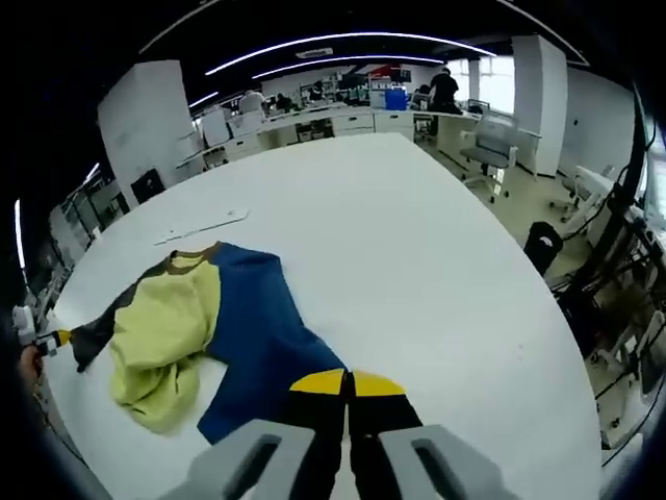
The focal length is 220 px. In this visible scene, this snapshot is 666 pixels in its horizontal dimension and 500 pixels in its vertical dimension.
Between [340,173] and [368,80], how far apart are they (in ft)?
18.535

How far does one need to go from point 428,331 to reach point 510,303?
105 mm

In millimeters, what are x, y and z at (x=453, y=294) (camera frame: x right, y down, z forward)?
(114, 27, 208)

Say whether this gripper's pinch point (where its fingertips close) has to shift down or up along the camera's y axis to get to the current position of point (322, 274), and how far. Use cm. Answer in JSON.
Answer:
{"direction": "up", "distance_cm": 4.8}

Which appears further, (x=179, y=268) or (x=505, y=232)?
(x=179, y=268)

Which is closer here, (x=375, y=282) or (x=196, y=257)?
(x=375, y=282)

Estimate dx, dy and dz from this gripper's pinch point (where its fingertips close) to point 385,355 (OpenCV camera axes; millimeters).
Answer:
(25, 20, 47)

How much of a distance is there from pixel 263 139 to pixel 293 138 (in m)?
2.321

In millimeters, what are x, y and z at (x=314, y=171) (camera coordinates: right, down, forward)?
(-72, -243, 512)

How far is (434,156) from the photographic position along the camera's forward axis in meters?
2.623

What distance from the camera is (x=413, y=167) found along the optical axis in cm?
46.7

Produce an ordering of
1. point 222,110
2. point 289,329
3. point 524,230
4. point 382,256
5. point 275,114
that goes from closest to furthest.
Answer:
point 289,329, point 382,256, point 524,230, point 222,110, point 275,114

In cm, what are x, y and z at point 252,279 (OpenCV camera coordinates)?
(-10.9, 1.4, 24.7)

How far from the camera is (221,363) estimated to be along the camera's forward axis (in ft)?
0.600

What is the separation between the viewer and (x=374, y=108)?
197.4cm

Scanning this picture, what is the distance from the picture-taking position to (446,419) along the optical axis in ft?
0.412

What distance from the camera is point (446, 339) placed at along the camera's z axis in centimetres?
17.6

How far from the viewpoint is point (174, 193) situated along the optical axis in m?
0.724

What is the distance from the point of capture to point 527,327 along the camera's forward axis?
0.161 meters

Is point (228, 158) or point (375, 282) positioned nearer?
point (375, 282)

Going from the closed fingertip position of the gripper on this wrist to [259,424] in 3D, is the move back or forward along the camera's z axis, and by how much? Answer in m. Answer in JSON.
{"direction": "back", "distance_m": 0.074}

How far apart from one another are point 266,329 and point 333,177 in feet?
1.236

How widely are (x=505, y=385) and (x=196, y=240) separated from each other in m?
0.519

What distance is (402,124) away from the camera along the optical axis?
177.8cm

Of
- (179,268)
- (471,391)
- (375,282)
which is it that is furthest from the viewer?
(179,268)

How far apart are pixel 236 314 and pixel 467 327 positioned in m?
0.235

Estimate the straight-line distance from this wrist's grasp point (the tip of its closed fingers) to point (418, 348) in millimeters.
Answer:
73
